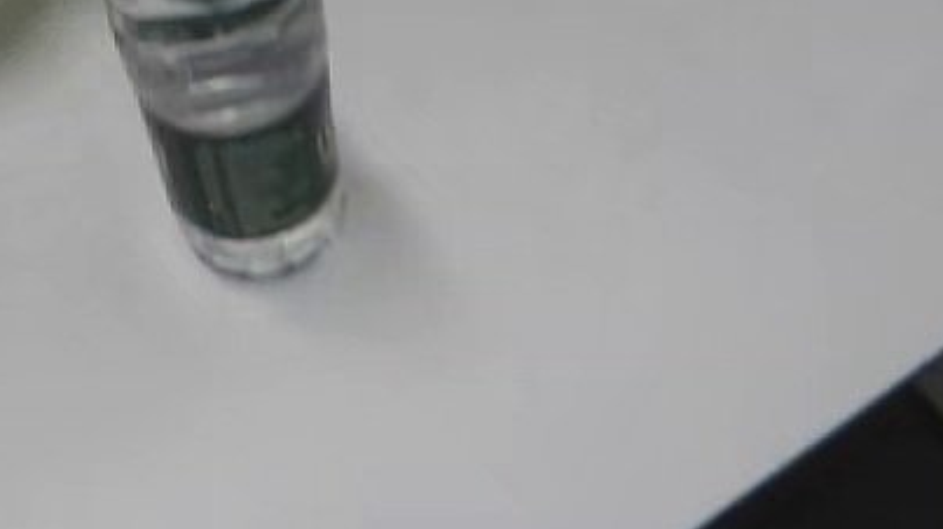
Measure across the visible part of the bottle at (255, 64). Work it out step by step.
Physical size ~ 5.3 cm
Edge pixels: (132, 77), (325, 57)
Apparent size = sqrt((325 - 132)**2 + (77 - 57)**2) = 194 px
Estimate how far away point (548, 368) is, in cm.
37.1
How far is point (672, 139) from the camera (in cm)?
40.8
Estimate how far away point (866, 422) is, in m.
0.364
